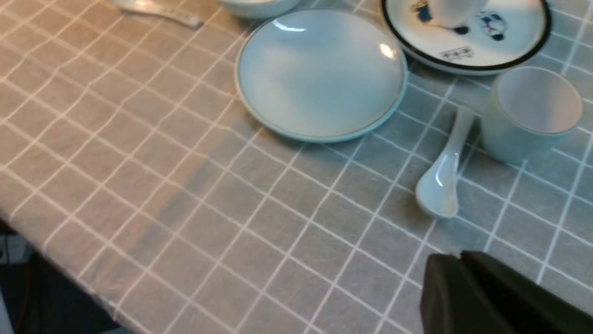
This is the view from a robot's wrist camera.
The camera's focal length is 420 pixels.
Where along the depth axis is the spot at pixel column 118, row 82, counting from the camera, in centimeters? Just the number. 47.0
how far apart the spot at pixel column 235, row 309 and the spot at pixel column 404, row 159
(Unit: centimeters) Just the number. 21.3
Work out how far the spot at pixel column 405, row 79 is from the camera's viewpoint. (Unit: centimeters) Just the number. 43.6
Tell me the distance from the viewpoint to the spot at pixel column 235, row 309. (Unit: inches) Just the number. 14.0
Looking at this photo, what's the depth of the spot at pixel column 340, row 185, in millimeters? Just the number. 407
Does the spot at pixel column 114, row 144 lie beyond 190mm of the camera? yes
